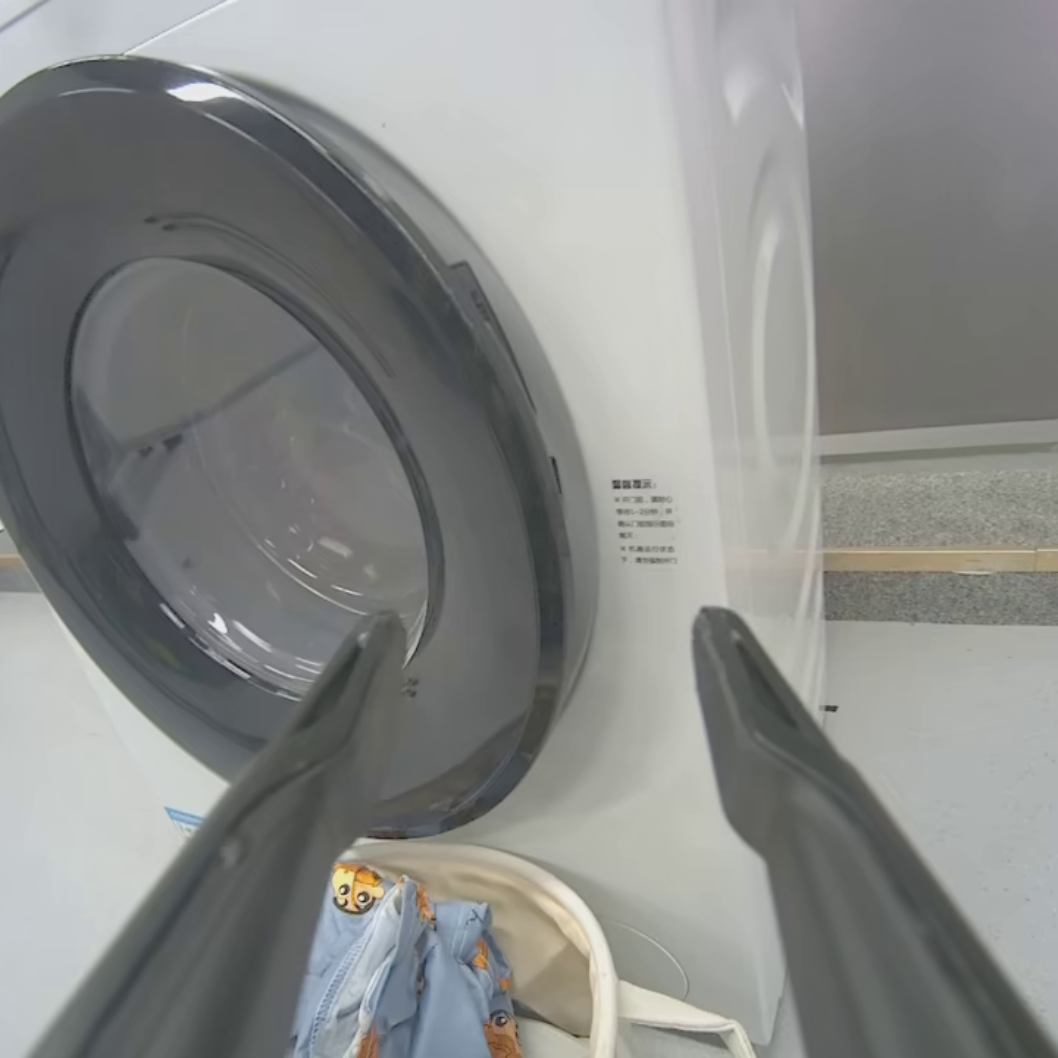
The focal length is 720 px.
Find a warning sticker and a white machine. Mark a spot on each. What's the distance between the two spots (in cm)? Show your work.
Warning sticker: pixel (642, 501), depth ≈ 35.6 cm
White machine: pixel (348, 262), depth ≈ 32.4 cm
Offset across the image ≈ 17.4 cm
Depth offset = 35.6 - 32.4 = 3.2 cm
Straight-line distance = sqrt(offset across the image^2 + depth offset^2) = sqrt(17.4^2 + 3.2^2) = 17.7 cm
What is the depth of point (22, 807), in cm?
100.5
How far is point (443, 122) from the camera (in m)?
0.316
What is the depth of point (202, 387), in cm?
48.3
